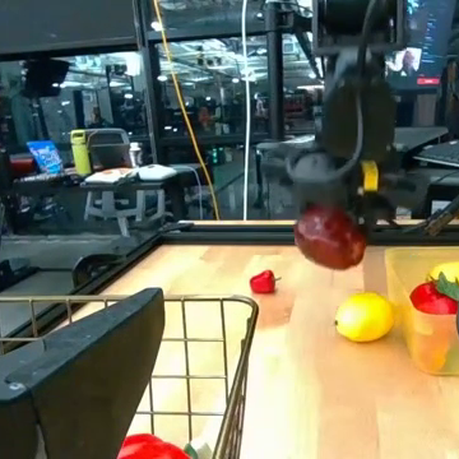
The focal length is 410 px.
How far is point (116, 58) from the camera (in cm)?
330.0
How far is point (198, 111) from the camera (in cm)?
338.9
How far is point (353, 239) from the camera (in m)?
0.434
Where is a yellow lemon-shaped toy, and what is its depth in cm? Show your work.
Position in the image: (362, 316)
Edges: (365, 292), (365, 342)
Size in the image = 342 - 292 = 50 px
Real size ≈ 5.3 cm
Depth = focal length × real size / size in the image = 410 × 5.3 / 50 = 43.5 cm
